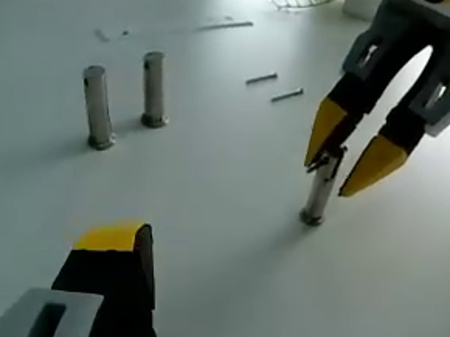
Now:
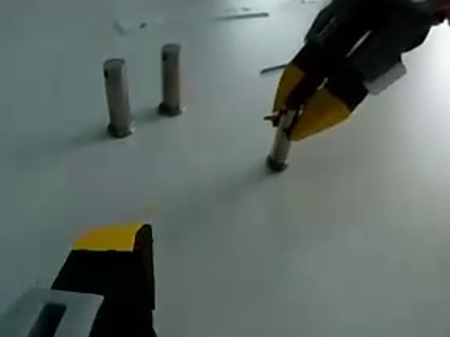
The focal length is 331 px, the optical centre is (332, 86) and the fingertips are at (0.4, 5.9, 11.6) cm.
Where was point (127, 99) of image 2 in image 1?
[107, 109]
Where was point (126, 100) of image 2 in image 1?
[106, 110]
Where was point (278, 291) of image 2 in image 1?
[275, 311]
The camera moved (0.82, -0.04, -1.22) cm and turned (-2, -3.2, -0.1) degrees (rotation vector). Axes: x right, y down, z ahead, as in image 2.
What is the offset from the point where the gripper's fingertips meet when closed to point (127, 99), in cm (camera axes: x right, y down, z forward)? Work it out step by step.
Same point in image 1: (107, 109)
Lens distortion: too large to triangulate
Depth ≈ 23.8 cm
Right of the camera ≈ -17.2 cm
Down from the camera ≈ 1.0 cm
Offset = (right, down, depth) - fingertips = (-17.2, 1.0, 23.8) - (0.4, 5.9, 11.6) = (-17.6, -4.9, 12.2) cm
Is that point where the fingertips would close? no
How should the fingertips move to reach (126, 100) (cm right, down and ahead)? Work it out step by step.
Same point in image 1: (106, 110)
Lens distortion: too large to triangulate
Depth ≈ 23.6 cm
Right of the camera ≈ -17.1 cm
Down from the camera ≈ 1.1 cm
Offset = (right, down, depth) - fingertips = (-17.1, 1.1, 23.6) - (0.4, 5.9, 11.6) = (-17.5, -4.8, 12.0) cm
Is that point where the fingertips would close? no
